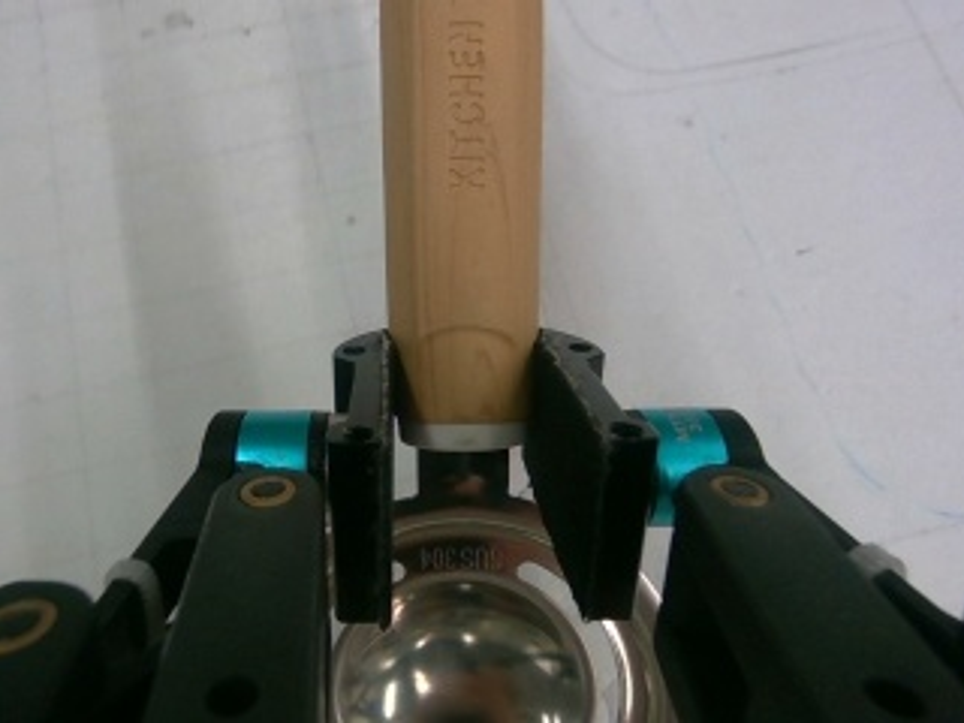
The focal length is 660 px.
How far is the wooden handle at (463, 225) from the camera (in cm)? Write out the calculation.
True span ≈ 2.3 cm
Opposite edges: (387, 225), (537, 225)
Span in pixels = 537 - 387 = 150 px
Depth = focal length × true span / span in pixels = 660 × 2.3 / 150 = 10.1 cm
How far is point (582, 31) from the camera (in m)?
0.188
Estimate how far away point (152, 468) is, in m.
0.157
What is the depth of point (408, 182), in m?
0.097
